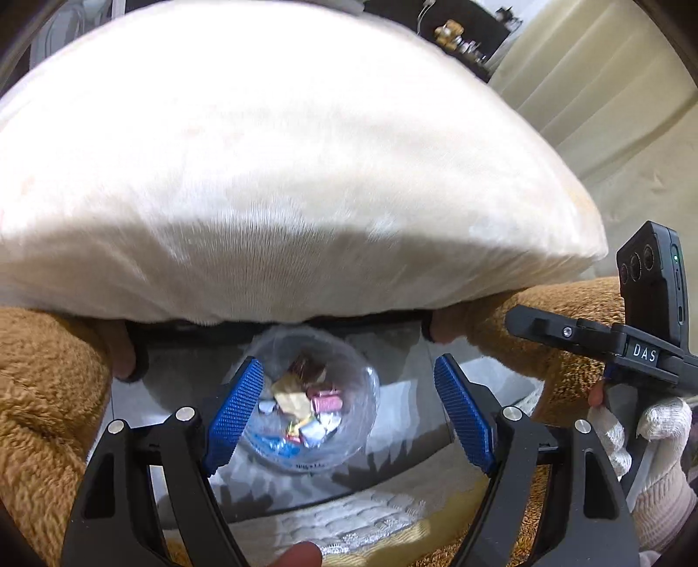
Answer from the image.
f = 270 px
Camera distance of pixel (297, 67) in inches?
7.4 in
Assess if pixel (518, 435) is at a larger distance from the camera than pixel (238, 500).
no
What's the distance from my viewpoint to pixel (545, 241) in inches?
11.6 in
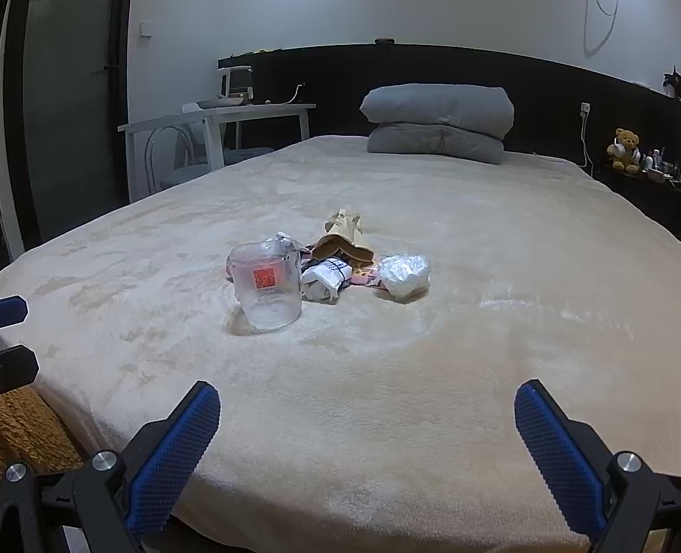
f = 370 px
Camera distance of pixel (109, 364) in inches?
12.6 in
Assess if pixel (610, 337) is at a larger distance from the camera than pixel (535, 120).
no
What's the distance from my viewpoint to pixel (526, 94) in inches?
64.5 in
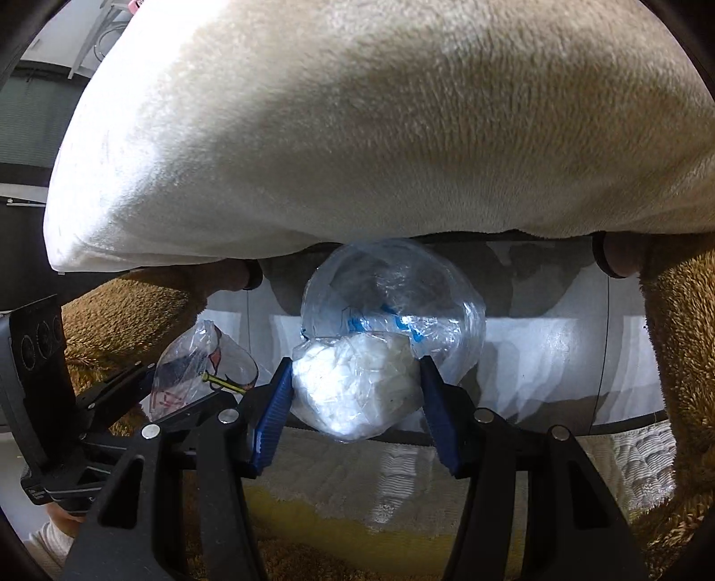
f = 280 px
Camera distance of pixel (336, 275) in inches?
16.0 in
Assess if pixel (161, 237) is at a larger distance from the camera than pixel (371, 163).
yes
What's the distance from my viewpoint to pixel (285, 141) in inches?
2.6 in
